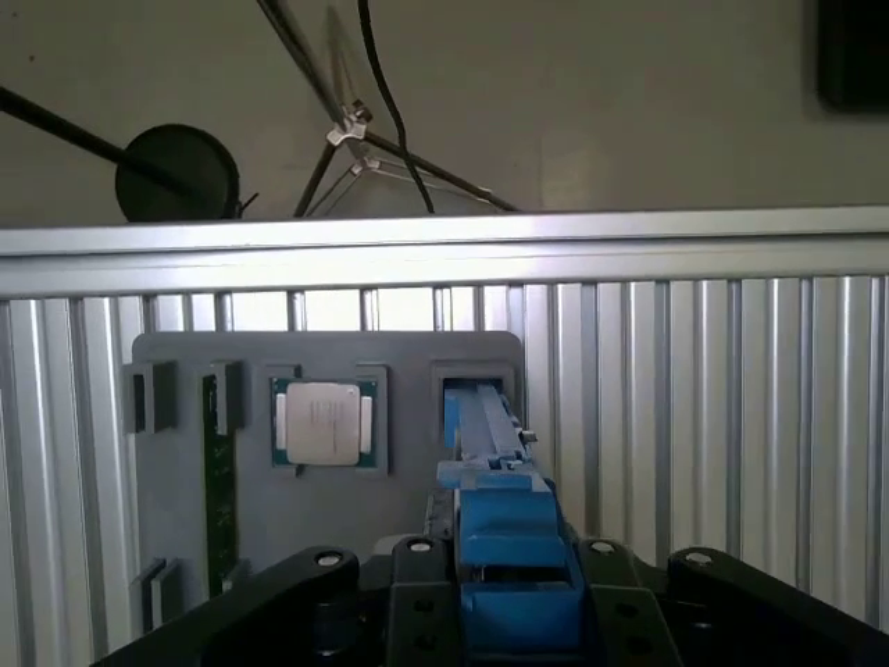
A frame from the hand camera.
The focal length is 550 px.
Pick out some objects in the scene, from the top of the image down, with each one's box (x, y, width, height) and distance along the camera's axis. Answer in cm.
1. black tripod stand: [257, 0, 260, 217], 73.7 cm
2. black round base: [115, 124, 124, 98], 105.0 cm
3. gray plastic tray: [125, 332, 399, 277], 28.9 cm
4. green RAM stick: [203, 377, 36, 221], 28.1 cm

